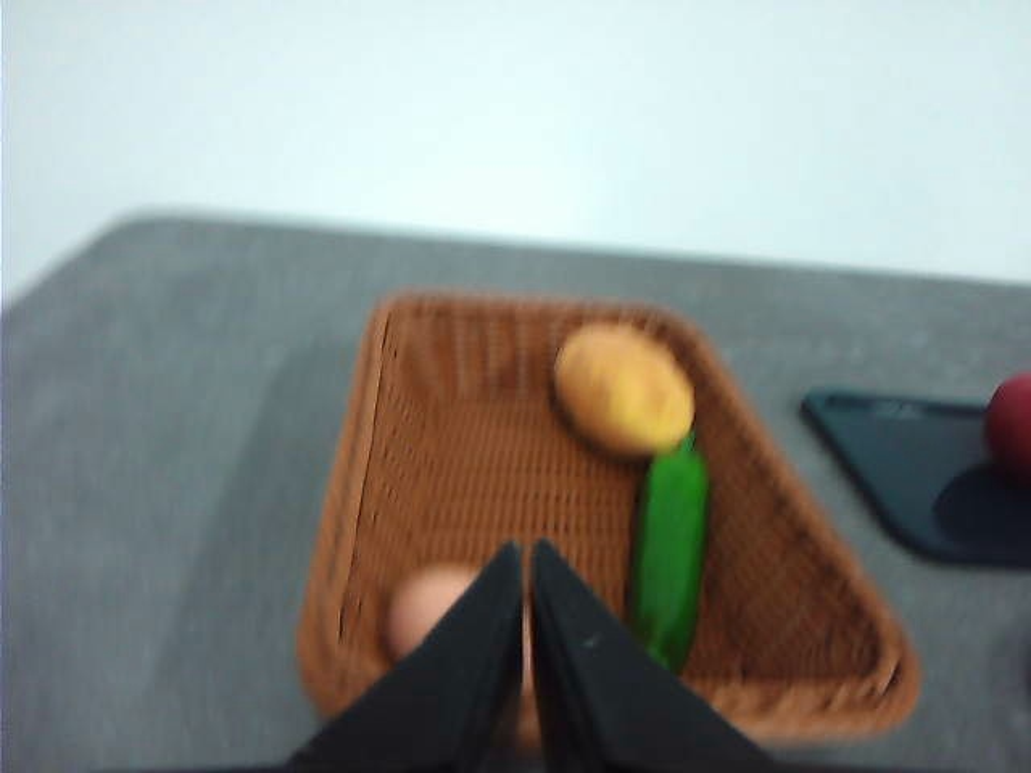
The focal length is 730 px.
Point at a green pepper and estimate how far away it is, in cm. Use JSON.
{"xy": [670, 553], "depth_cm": 30.8}
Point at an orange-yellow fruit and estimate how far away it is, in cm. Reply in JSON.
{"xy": [624, 390], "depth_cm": 37.4}
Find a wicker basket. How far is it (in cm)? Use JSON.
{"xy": [469, 469], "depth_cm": 38.9}
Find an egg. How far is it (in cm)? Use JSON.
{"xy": [422, 609], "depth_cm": 25.5}
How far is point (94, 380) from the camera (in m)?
0.431
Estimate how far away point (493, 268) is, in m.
0.658
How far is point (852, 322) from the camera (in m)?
0.645
